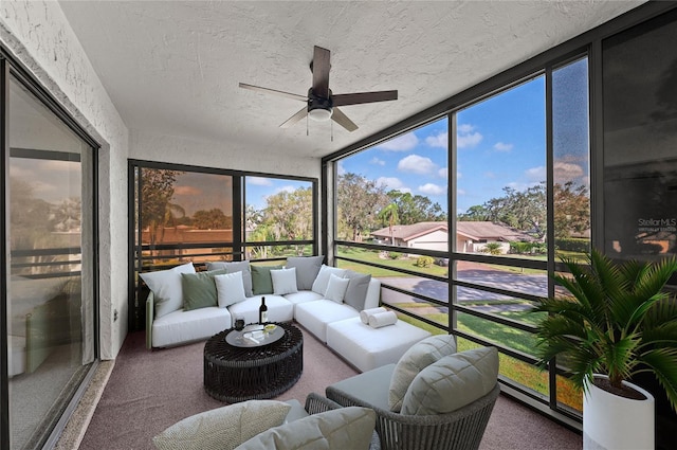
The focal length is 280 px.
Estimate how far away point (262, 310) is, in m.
3.11
